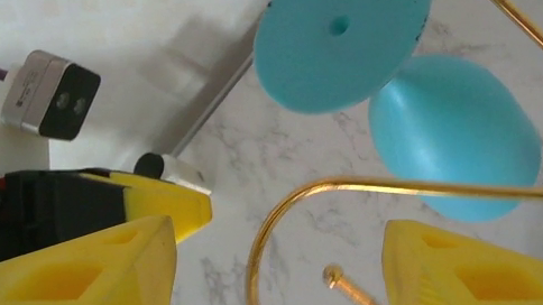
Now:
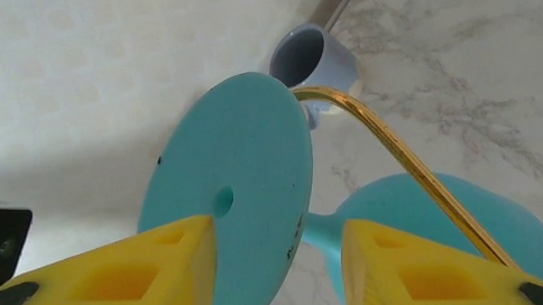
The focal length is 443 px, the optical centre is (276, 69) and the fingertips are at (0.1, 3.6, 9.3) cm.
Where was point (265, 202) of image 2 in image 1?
[386, 16]
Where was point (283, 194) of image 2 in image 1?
[404, 9]
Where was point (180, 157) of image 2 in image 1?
[289, 2]
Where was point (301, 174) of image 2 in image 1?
out of view
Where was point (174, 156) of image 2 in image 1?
[283, 1]
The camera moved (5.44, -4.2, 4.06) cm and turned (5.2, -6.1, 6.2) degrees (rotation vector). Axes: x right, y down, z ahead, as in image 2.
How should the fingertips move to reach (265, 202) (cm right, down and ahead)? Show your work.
Same point in image 1: (386, 16)
Lens distortion: small
With the camera's turn undone = (386, 16) rotated by (-5.2, 6.1, -6.2) degrees = (432, 41)
Parallax in x = 432 - 265 = 167 px
Pixels from centre = 432 - 276 = 156 px
Depth = (focal length × move right - pixels from centre × move ahead) / parallax = (443 × 5.44 - 156 × 4.06) / 167 = (2409.92 - 633.36) / 167 = 1776.56 / 167 = 10.6 cm
Right of the camera = (x - centre x) × depth / focal length = (265 - 276) × 10.6 / 443 = -0.3 cm
Down from the camera = (y - centre y) × depth / focal length = (202 - 69) × 10.6 / 443 = 3.2 cm
From the fingertips = (right, down, depth) - fingertips = (-0.3, 3.2, 10.6) - (0.1, 3.6, 9.3) = (-0.4, -0.4, 1.3) cm
Is that point where the fingertips would close? maybe
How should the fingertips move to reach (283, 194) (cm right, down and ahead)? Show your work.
Same point in image 1: (404, 9)
Lens distortion: small
With the camera's turn undone = (404, 9) rotated by (-5.2, 6.1, -6.2) degrees = (450, 32)
Parallax in x = 450 - 283 = 167 px
Pixels from centre = 450 - 276 = 174 px
Depth = (focal length × move right - pixels from centre × move ahead) / parallax = (443 × 5.44 - 174 × 4.06) / 167 = (2409.92 - 706.44) / 167 = 1703.48 / 167 = 10.2 cm
Right of the camera = (x - centre x) × depth / focal length = (283 - 276) × 10.2 / 443 = 0.2 cm
Down from the camera = (y - centre y) × depth / focal length = (194 - 69) × 10.2 / 443 = 2.9 cm
From the fingertips = (right, down, depth) - fingertips = (0.2, 2.9, 10.2) - (0.1, 3.6, 9.3) = (0.1, -0.7, 0.9) cm
Is that point where the fingertips would close? maybe
